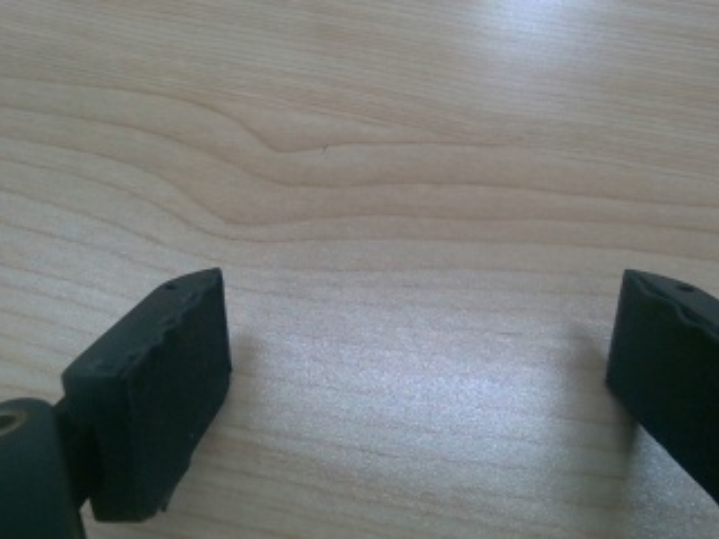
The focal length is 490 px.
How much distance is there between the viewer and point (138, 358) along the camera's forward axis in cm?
6.4

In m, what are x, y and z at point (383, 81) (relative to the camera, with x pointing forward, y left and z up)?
(0.144, -0.007, 0.056)

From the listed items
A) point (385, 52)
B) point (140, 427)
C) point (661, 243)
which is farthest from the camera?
point (385, 52)

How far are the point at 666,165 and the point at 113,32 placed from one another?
0.562 ft

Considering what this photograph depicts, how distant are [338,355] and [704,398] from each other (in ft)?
0.218

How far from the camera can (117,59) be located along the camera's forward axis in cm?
15.3

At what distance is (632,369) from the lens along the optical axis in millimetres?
81

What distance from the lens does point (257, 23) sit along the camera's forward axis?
6.24 inches

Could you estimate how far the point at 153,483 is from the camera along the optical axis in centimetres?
6.7

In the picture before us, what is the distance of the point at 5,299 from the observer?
11.5 cm

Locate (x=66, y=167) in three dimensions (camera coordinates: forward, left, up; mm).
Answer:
(133, 78, 27)

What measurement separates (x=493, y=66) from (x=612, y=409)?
0.103 m

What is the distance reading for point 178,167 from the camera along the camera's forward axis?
0.132 metres

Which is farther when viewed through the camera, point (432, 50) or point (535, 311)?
point (432, 50)

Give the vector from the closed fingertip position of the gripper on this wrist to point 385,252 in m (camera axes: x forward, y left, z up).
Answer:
(0.006, 0.007, 0.010)

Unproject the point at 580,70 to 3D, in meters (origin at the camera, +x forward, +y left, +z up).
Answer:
(0.144, -0.067, 0.060)

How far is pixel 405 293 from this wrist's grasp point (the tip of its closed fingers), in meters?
0.002

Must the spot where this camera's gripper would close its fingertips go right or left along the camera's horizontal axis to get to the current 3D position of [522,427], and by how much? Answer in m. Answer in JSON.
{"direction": "right", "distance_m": 0.020}

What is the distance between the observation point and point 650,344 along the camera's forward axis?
7.7cm

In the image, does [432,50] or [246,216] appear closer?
[246,216]

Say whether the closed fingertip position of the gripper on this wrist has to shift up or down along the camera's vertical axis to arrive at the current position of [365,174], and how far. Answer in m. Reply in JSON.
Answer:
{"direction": "up", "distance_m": 0.032}

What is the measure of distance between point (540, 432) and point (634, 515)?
0.072ft

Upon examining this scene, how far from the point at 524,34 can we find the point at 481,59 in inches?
0.74

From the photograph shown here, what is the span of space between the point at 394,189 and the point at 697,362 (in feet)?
0.257

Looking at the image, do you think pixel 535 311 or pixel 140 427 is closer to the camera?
pixel 140 427

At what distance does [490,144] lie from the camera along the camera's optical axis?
0.433 feet

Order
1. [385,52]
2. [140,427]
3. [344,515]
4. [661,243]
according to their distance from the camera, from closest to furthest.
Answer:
[140,427], [344,515], [661,243], [385,52]
